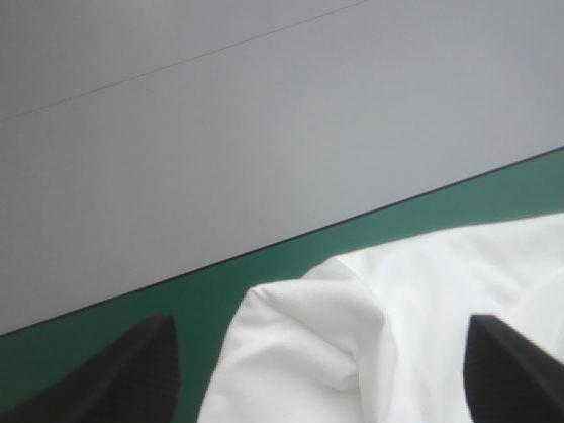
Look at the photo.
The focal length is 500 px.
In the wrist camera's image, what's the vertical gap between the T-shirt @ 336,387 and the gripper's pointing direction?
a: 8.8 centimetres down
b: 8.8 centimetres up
a
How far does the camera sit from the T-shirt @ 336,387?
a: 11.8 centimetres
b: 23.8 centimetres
b
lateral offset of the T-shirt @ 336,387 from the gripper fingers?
0.7 centimetres right.
